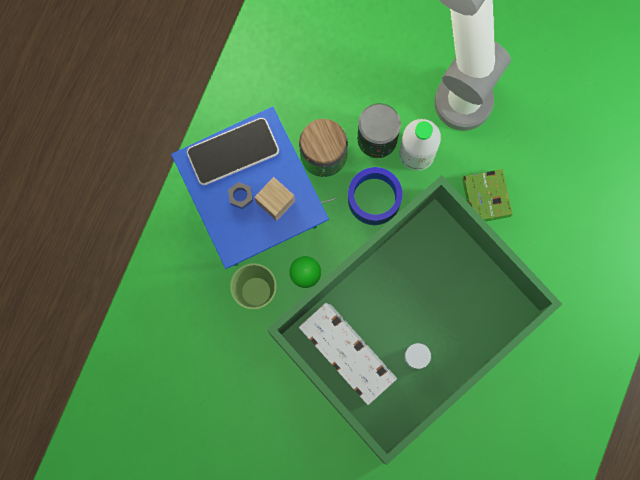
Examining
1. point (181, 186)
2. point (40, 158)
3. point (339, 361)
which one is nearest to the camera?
point (339, 361)

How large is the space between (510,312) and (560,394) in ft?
0.551

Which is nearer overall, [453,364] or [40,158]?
[453,364]

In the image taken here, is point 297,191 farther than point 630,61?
No

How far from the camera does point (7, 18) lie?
276.7 centimetres

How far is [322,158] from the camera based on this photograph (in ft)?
6.453

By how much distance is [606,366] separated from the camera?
2001mm

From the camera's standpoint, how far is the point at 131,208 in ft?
8.798

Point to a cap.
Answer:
(417, 356)

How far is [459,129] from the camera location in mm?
2068

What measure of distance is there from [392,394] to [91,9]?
133.4 cm

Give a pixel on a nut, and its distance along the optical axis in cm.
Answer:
(235, 190), 192.8 cm

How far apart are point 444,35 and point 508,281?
476mm

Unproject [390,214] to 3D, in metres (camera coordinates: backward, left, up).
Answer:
(-2.003, -0.125, 0.045)

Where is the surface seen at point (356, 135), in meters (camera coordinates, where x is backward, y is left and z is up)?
(-2.078, -0.067, 0.192)

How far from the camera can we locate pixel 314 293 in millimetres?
1908

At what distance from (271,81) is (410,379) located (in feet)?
1.985

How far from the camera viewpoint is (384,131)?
196.6 centimetres

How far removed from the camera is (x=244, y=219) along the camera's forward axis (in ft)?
6.335
